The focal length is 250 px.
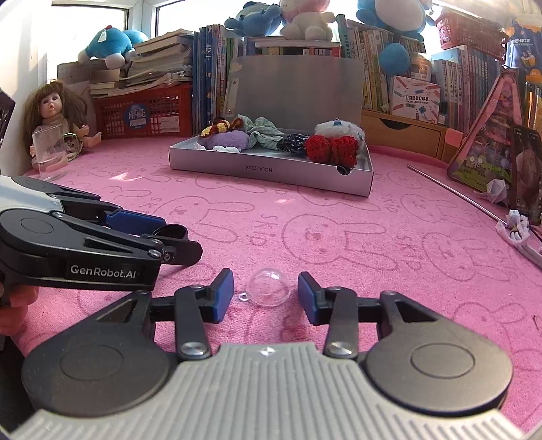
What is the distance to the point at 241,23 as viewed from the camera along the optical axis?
20.27 inches

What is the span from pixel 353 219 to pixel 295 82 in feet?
1.316

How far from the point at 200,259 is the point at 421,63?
0.602 meters

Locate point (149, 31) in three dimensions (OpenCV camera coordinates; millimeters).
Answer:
(-460, -714, 708)

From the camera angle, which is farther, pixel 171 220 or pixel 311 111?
pixel 311 111

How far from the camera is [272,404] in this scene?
4.0cm

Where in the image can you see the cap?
(171, 233)

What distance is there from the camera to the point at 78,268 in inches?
3.32

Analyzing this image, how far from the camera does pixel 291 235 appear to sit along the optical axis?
0.226 meters

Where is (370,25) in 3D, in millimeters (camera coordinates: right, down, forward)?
(254, -471, 457)

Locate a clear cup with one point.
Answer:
(51, 152)

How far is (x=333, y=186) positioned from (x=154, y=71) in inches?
19.89

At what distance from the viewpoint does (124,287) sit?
0.107 m

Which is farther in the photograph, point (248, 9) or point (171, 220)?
point (248, 9)

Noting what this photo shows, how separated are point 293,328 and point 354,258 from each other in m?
0.088

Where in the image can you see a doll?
(56, 115)

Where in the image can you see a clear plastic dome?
(268, 287)

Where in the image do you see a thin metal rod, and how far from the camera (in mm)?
[454,192], 339 mm

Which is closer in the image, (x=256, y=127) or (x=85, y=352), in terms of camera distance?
(x=85, y=352)

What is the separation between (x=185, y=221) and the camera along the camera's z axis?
244 mm

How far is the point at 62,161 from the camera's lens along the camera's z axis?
1.219 feet

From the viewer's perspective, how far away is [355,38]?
18.89 inches
